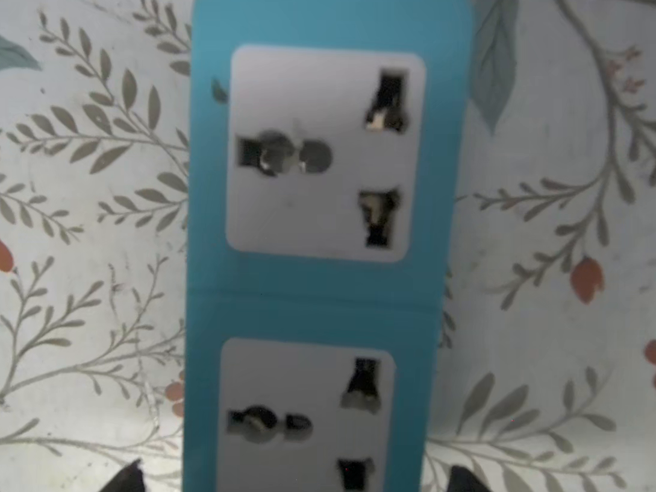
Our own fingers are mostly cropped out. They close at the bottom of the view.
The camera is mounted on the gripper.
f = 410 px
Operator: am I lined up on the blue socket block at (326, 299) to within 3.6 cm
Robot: no
